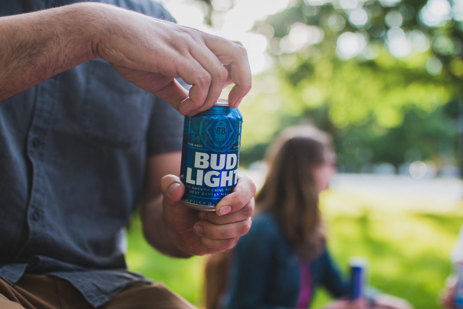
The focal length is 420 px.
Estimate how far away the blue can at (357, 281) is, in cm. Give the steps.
Edge pixels: (358, 257), (358, 299)
Real span ≈ 22.0 cm
Span in pixels = 299 - 257 = 42 px
Depth = focal length · real span / span in pixels = 420 · 22.0 / 42 = 220.0 cm
